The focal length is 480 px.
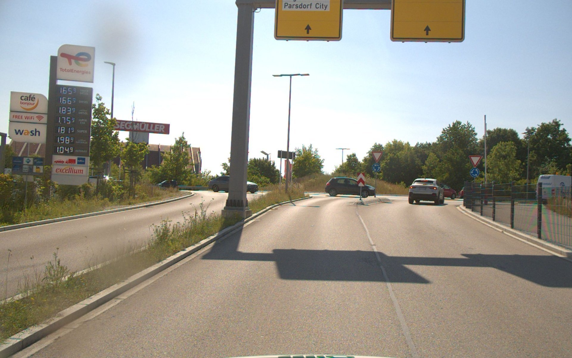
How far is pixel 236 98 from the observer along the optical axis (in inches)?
655

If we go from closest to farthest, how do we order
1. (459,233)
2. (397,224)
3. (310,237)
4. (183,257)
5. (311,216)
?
1. (183,257)
2. (310,237)
3. (459,233)
4. (397,224)
5. (311,216)

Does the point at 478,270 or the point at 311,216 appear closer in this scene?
the point at 478,270

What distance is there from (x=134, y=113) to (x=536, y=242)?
24578 mm

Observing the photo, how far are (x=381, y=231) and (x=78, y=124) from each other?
12.9 m

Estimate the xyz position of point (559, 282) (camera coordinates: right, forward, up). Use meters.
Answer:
(4.01, 7.20, -1.52)

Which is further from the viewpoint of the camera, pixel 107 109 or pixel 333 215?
pixel 107 109

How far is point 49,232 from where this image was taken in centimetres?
1150

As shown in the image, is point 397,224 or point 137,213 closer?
point 397,224

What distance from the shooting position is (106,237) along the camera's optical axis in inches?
441

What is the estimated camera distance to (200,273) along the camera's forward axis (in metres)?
7.67

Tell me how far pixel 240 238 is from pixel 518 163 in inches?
2719

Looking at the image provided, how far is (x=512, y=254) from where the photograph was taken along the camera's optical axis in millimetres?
9749

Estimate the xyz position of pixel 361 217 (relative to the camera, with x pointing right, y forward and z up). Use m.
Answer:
(2.66, 18.06, -1.47)

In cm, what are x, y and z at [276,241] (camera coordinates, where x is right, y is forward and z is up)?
(-33, 1136, -147)

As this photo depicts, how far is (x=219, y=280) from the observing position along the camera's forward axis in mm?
7053

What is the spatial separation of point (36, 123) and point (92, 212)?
5036 mm

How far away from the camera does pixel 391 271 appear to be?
7895 millimetres

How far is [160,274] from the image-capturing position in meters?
7.54

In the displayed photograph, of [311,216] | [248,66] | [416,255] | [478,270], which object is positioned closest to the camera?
[478,270]

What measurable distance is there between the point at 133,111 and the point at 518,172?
66.2m

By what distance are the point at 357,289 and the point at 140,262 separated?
345cm

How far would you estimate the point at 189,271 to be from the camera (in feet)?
25.4
